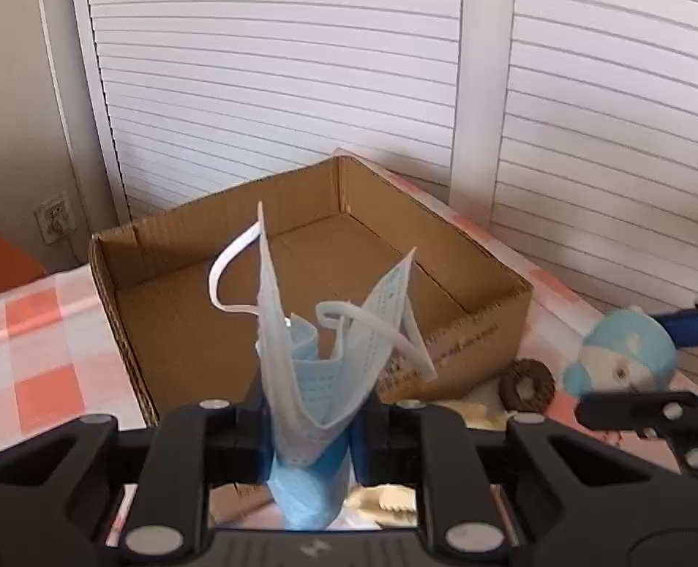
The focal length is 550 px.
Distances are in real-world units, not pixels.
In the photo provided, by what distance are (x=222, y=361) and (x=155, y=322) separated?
0.078 metres

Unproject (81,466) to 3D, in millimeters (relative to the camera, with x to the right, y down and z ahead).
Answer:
(-41, 29, 74)

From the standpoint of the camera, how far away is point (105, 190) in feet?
3.522

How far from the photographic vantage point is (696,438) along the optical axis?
0.160m

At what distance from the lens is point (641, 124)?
16.86 inches

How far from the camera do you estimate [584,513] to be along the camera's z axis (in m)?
0.065

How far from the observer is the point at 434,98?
578 millimetres

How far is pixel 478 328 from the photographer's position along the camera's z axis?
33.1 cm

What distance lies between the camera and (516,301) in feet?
1.121

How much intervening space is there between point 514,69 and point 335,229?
23.4cm

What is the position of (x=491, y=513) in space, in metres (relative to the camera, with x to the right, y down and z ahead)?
(0.020, 0.032, 0.069)

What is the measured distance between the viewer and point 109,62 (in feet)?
2.840

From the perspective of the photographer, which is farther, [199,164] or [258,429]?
[199,164]

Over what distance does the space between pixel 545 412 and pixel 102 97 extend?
95.3 centimetres

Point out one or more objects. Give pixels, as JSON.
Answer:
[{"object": "blue face mask", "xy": [317, 366]}]

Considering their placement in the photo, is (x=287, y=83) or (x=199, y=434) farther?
(x=287, y=83)

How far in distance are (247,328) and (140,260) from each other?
11.9cm

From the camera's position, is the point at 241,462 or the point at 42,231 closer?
the point at 241,462
